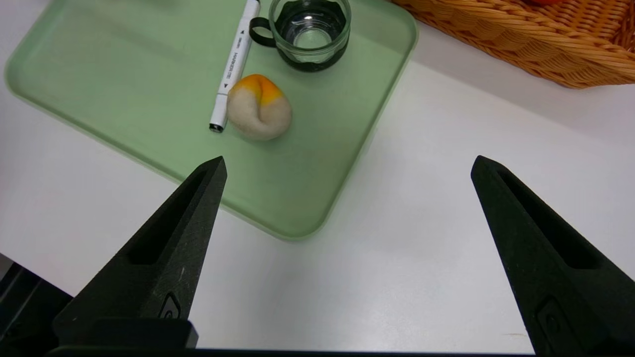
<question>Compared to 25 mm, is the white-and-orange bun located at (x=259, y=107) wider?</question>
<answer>yes</answer>
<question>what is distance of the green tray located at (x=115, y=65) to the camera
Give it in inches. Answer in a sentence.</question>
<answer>The distance from the camera to the green tray located at (x=115, y=65) is 13.7 in.</answer>
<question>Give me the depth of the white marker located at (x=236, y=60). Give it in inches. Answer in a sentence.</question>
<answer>The camera sees the white marker located at (x=236, y=60) at a depth of 13.1 in.</answer>
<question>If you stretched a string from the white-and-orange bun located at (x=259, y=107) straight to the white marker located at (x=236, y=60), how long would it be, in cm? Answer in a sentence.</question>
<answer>The white-and-orange bun located at (x=259, y=107) and the white marker located at (x=236, y=60) sit about 7.5 cm from each other.</answer>
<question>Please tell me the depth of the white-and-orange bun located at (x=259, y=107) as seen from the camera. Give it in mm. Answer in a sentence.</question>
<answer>The camera sees the white-and-orange bun located at (x=259, y=107) at a depth of 295 mm.</answer>
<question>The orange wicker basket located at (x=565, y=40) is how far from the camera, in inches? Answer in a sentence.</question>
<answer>Looking through the camera, the orange wicker basket located at (x=565, y=40) is about 9.6 in away.</answer>
